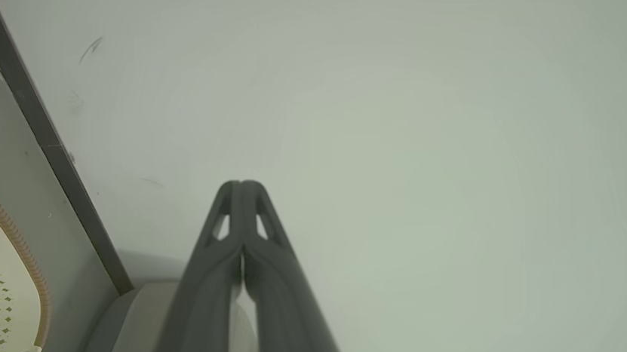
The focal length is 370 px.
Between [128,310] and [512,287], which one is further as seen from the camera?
[512,287]

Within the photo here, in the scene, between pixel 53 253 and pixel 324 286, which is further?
pixel 324 286

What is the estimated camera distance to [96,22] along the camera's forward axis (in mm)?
470

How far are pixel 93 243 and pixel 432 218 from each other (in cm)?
70.2

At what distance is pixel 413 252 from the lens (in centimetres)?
79.3

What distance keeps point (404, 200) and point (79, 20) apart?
61.6 cm

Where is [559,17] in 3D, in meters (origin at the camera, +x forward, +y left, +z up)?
(0.518, -0.325, 0.211)

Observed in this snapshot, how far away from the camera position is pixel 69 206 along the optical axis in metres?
0.686

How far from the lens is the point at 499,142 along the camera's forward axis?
637mm

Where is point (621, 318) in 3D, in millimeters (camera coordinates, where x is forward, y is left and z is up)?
(858, -623, -288)

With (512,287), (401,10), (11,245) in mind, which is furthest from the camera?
(512,287)

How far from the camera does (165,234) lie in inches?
29.67

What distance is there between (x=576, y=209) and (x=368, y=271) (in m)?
0.387

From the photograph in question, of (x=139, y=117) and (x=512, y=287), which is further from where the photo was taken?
(x=512, y=287)

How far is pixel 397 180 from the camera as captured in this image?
0.684 metres

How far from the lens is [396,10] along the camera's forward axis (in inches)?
19.57

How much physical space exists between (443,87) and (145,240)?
641mm

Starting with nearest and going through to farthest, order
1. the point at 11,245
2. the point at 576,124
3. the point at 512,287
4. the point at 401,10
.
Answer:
the point at 11,245 → the point at 401,10 → the point at 576,124 → the point at 512,287

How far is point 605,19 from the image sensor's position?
1.717ft

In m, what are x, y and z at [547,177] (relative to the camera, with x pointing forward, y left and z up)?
(0.664, -0.377, 0.000)

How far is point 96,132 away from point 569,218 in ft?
2.758

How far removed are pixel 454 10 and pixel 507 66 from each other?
4.82 inches

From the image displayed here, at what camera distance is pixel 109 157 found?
625 millimetres
